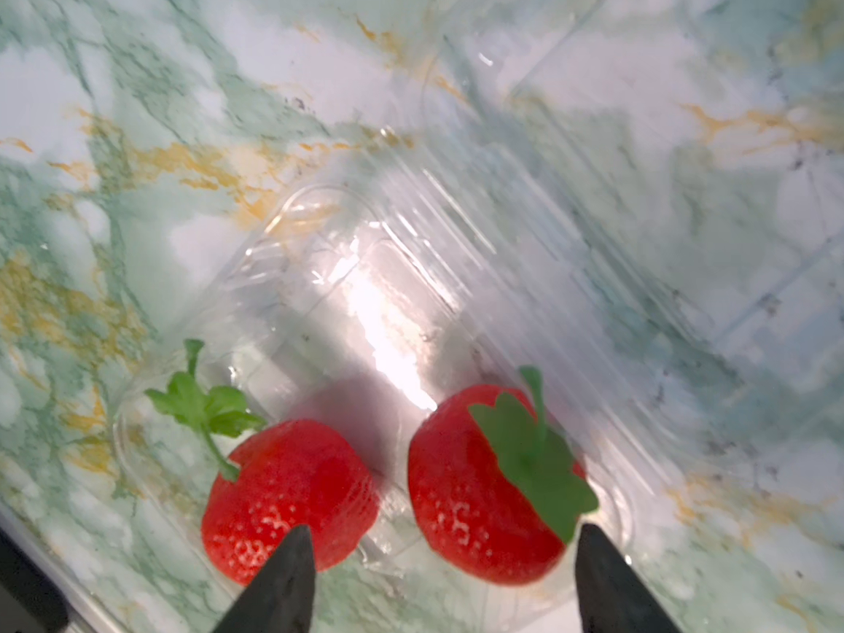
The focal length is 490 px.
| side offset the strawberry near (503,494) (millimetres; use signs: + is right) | 15 |
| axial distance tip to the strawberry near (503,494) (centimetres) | 1.4 |
